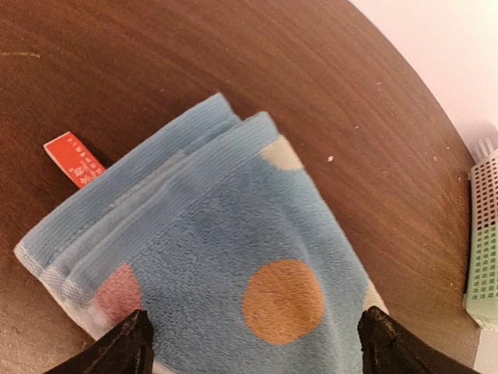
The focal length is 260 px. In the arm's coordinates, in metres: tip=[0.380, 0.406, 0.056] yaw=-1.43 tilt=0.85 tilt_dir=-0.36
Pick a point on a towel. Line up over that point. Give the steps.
Towel: at (208, 231)
Where the gripper would land: (231, 316)
Error right in the image ≈ -0.011 m
Error up in the image ≈ 0.040 m
Image right, in the arm's axes = (cos(yaw), sin(yaw)) = (cos(-1.43), sin(-1.43)) = (0.140, -0.990)
Image up, in the arm's axes = (-sin(yaw), cos(yaw)) = (0.990, 0.140)
Move = error right * image right + error up * image up = -0.011 * (0.140, -0.990) + 0.040 * (0.990, 0.140) = (0.038, 0.016) m
New position = tip + move = (0.380, 0.406) + (0.038, 0.016) = (0.418, 0.422) m
Length of the move = sqrt(0.038^2 + 0.016^2) = 0.041 m
Lined up before moving (within 0.02 m)? 0.041 >= 0.02, so no
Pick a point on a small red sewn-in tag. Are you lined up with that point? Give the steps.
Small red sewn-in tag: at (68, 152)
Where the gripper would land: (231, 316)
Error right in the image ≈ -0.081 m
Error up in the image ≈ 0.069 m
Image right, in the arm's axes = (cos(yaw), sin(yaw)) = (cos(-1.43), sin(-1.43)) = (0.140, -0.990)
Image up, in the arm's axes = (-sin(yaw), cos(yaw)) = (0.990, 0.140)
Move = error right * image right + error up * image up = -0.081 * (0.140, -0.990) + 0.069 * (0.990, 0.140) = (0.057, 0.090) m
New position = tip + move = (0.380, 0.406) + (0.057, 0.090) = (0.437, 0.496) m
Length of the move = sqrt(0.057^2 + 0.090^2) = 0.107 m
Lined up (within 0.02 m)? 0.107 >= 0.02, so no
